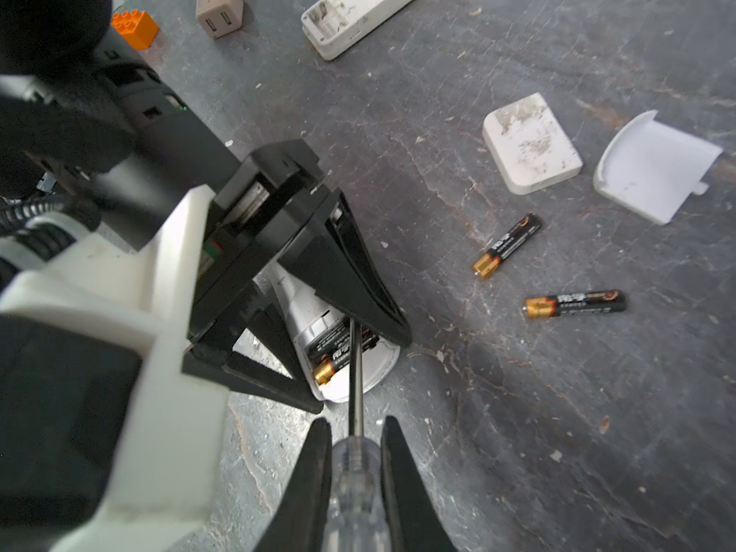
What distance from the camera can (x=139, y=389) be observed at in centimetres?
6.1

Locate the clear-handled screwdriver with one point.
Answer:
(356, 473)

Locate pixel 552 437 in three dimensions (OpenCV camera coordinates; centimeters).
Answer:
(8.7, 7.1, 15.2)

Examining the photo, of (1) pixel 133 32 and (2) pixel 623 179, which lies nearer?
(2) pixel 623 179

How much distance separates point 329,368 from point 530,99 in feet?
0.63

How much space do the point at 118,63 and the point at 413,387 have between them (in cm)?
18.6

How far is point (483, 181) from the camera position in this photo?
19.5 centimetres

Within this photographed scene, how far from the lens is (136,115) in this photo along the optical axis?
10.6 centimetres

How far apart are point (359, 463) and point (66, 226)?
0.10m

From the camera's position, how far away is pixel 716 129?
0.558ft

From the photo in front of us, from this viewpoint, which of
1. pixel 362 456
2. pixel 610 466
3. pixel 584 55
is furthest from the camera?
pixel 584 55

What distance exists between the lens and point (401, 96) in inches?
9.03

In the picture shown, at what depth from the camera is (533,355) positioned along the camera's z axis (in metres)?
0.16

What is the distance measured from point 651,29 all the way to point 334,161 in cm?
21.5

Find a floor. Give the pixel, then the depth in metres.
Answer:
(506, 245), 0.171 metres

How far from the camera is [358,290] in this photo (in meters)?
0.13

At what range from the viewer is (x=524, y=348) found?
165 millimetres

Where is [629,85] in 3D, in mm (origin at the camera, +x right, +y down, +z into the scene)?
(157, -108, 188)

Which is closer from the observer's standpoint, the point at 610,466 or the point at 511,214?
the point at 610,466
